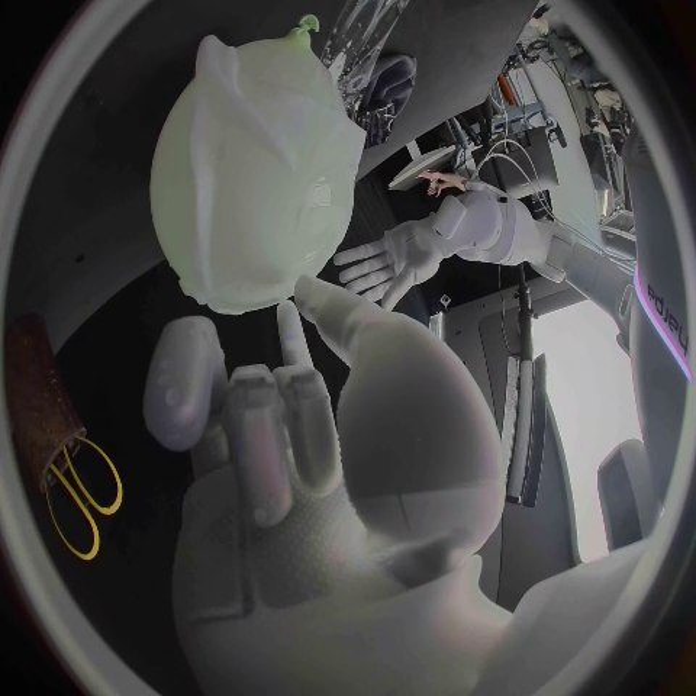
The camera is separated from the spot at pixel (474, 312) by 2.3 m.
The picture puts the spot at pixel (490, 395) at a depth of 1.4 m.
The z-distance from the camera to the spot at pixel (477, 308) is 2.3 m.
The distance from the camera to the spot at pixel (476, 364) is 1.8 m.
Comparing how far the spot at pixel (300, 157) and the spot at pixel (479, 369) are from the camera, the nearer is the spot at pixel (300, 157).
The spot at pixel (479, 369) lies at a distance from the spot at pixel (271, 179) of about 2.2 m.
